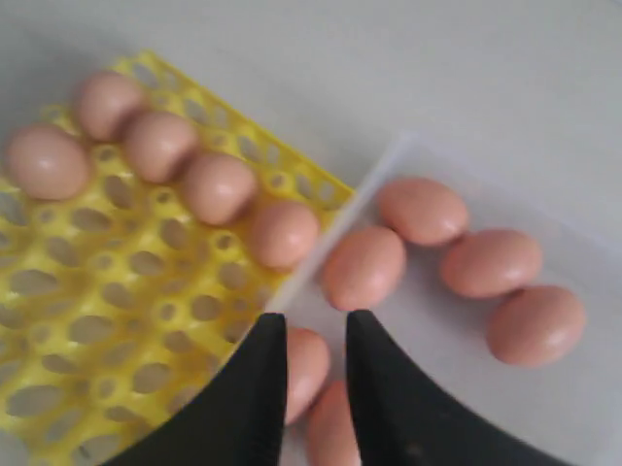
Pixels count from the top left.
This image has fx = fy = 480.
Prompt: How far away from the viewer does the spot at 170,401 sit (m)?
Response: 0.268 m

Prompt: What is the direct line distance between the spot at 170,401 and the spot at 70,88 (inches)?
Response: 9.6 in

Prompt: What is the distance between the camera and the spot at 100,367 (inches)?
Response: 10.6 in

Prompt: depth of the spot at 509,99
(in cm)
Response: 36.3 cm

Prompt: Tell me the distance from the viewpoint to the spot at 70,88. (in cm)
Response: 36.5 cm

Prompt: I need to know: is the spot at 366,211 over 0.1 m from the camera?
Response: yes

